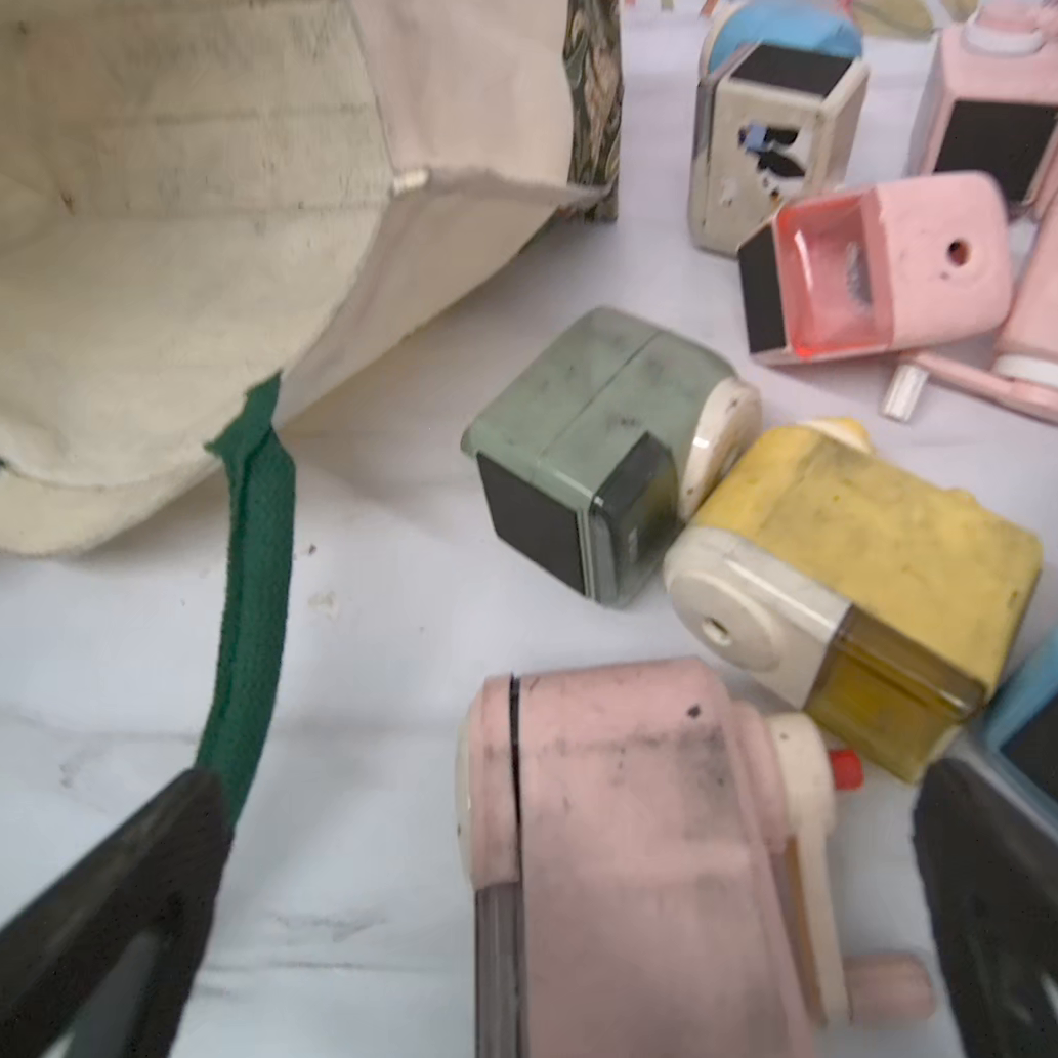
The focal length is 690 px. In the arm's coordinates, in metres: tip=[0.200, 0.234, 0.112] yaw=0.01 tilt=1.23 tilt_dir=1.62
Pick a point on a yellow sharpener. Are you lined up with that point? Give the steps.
Yellow sharpener: at (845, 576)
Where the gripper would land, going straight down: (587, 905)
Offset right in the picture ≈ 0.068 m
Offset up in the picture ≈ 0.069 m
Picture right, in the arm's axes = (cos(yaw), sin(yaw)) = (cos(0.01), sin(0.01)) = (1.000, 0.010)
Picture up, in the arm's axes = (-sin(yaw), cos(yaw)) = (-0.010, 1.000)
Move = offset right · picture right + offset up · picture up = 0.068 · (1.000, 0.010) + 0.069 · (-0.010, 1.000) = (0.067, 0.070) m
Target = tip + move = (0.200, 0.234) + (0.067, 0.070) = (0.267, 0.304) m
Length of the move = √(0.067² + 0.070²) = 0.097 m
Lined up (within 0.02 m)? 0.097 ≥ 0.02, so no
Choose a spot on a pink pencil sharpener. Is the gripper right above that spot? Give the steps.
Pink pencil sharpener: at (880, 268)
Where the gripper would land, going straight down: (587, 905)
Offset right in the picture ≈ 0.103 m
Offset up in the picture ≈ 0.169 m
Picture right, in the arm's axes = (cos(yaw), sin(yaw)) = (cos(0.01), sin(0.01)) = (1.000, 0.010)
Picture up, in the arm's axes = (-sin(yaw), cos(yaw)) = (-0.010, 1.000)
Move = offset right · picture right + offset up · picture up = 0.103 · (1.000, 0.010) + 0.169 · (-0.010, 1.000) = (0.101, 0.170) m
Target = tip + move = (0.200, 0.234) + (0.101, 0.170) = (0.301, 0.404) m
Length of the move = √(0.101² + 0.170²) = 0.198 m
Lined up (within 0.02 m)? 0.198 ≥ 0.02, so no
